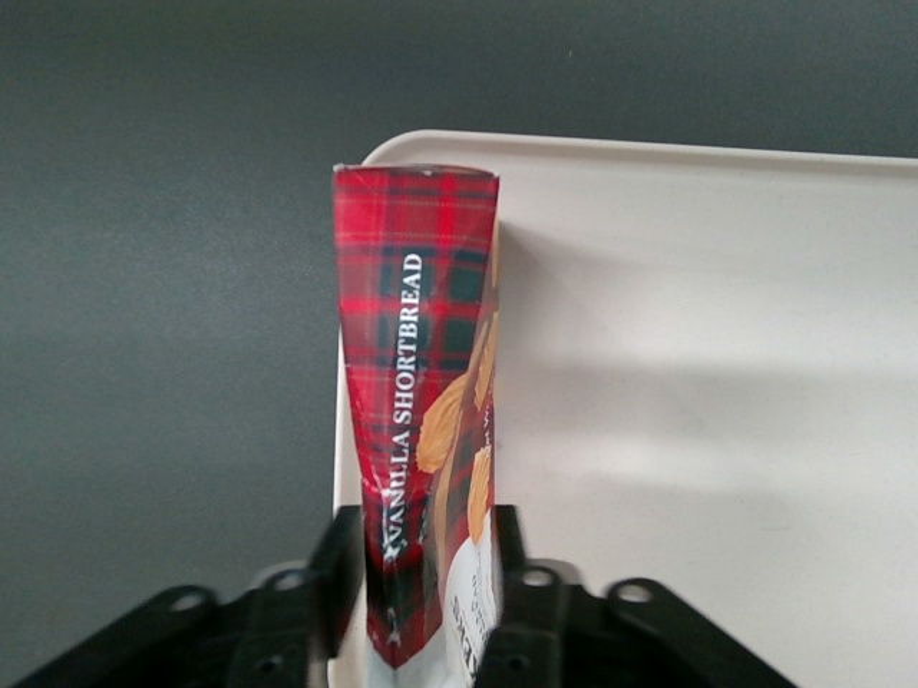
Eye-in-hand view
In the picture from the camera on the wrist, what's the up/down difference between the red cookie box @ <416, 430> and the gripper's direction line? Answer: 4 cm up
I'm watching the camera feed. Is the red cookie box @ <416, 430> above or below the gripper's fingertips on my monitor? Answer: above
